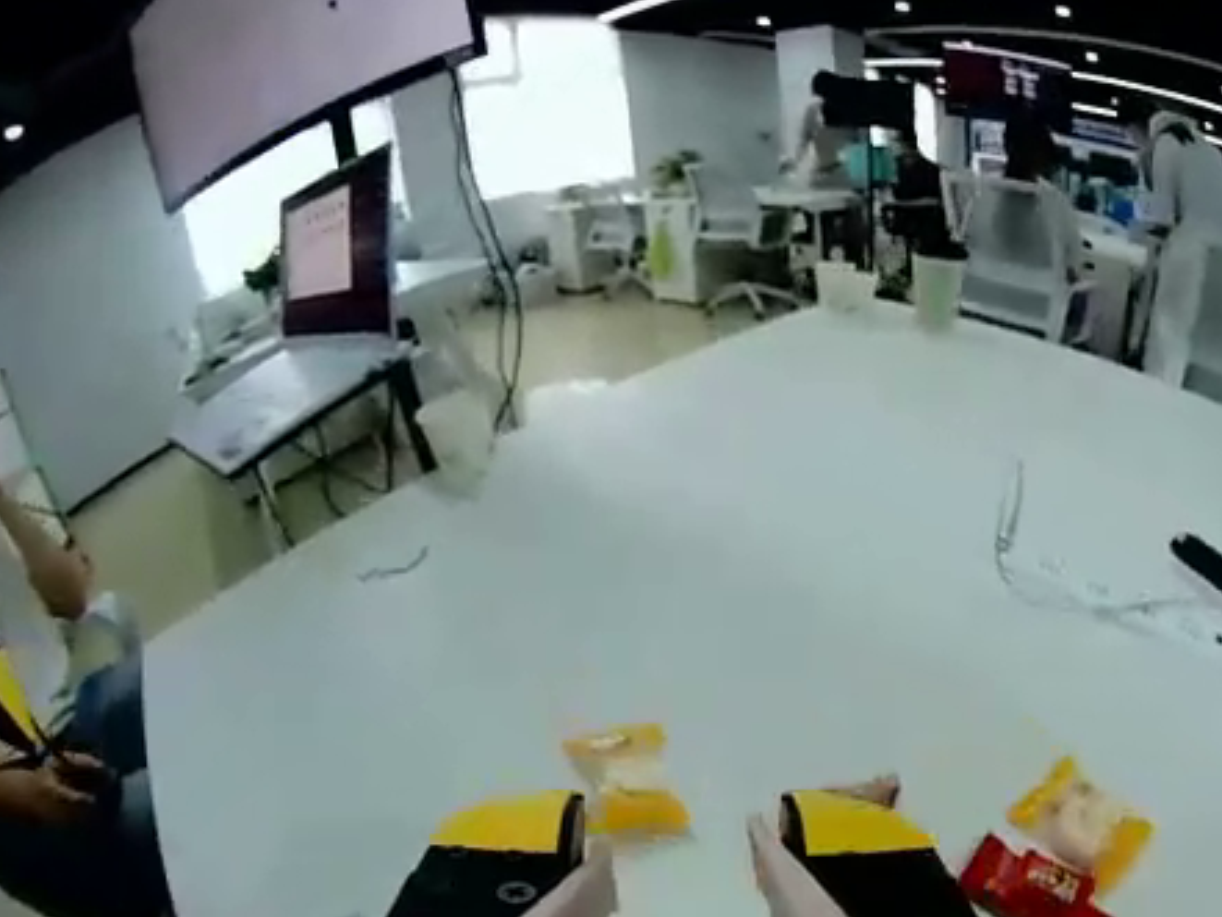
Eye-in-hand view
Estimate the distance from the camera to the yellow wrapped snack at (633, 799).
Approximately 24.7 cm
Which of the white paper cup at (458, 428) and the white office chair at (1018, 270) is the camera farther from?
The white office chair
